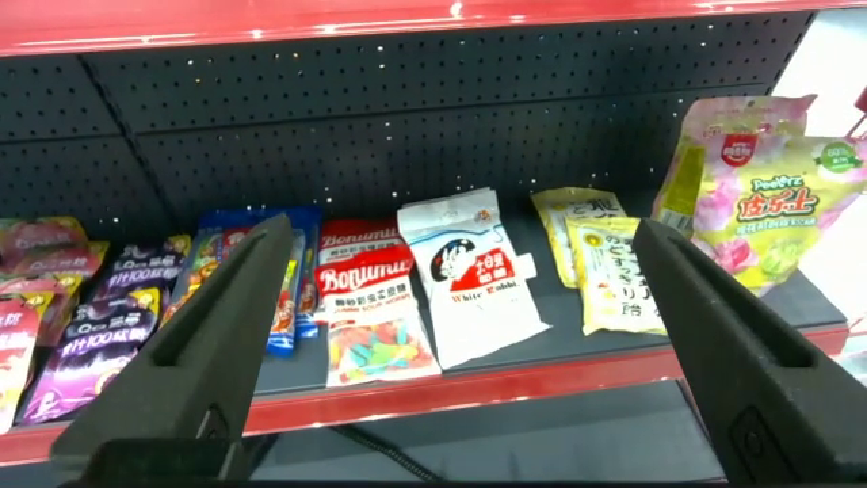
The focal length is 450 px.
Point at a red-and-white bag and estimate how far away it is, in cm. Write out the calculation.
Position in the image: (366, 305)
Edges: (366, 251), (383, 380)
Apparent size = √((383 - 366)² + (380 - 251)²) = 130 px
Physical size ≈ 16.6 cm
Distance = focal length × physical size / apparent size = 450 × 16.6 / 130 = 57.5 cm
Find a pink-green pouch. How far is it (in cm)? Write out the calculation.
Position in the image: (752, 176)
Edges: (696, 209), (834, 218)
Apparent size = √((834 - 696)² + (218 - 209)²) = 138 px
Physical size ≈ 15.2 cm
Distance = focal length × physical size / apparent size = 450 × 15.2 / 138 = 49.6 cm
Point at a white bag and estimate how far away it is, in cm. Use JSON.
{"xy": [466, 271], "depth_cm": 55.8}
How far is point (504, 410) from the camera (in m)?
0.890
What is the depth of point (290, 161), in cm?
62.4
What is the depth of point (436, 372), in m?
0.508
